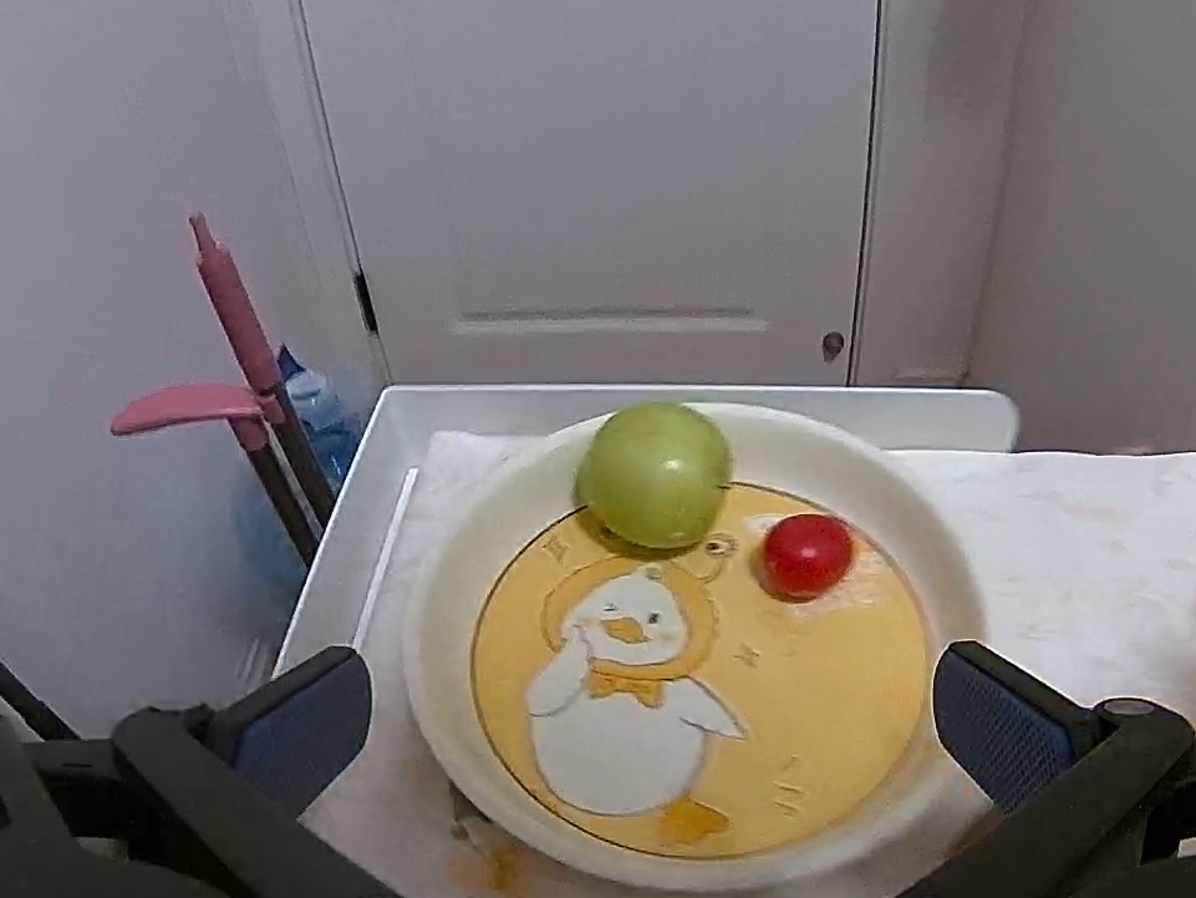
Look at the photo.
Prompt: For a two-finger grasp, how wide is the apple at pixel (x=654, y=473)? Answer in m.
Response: 0.053 m.

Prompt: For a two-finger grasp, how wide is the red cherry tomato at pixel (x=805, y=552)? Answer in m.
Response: 0.034 m.

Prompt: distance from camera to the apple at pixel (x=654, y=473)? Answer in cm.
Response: 33.5 cm.

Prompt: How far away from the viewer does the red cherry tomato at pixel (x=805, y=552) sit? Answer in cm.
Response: 33.3 cm.

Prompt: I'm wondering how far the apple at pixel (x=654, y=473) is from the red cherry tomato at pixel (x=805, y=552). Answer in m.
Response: 0.062 m.

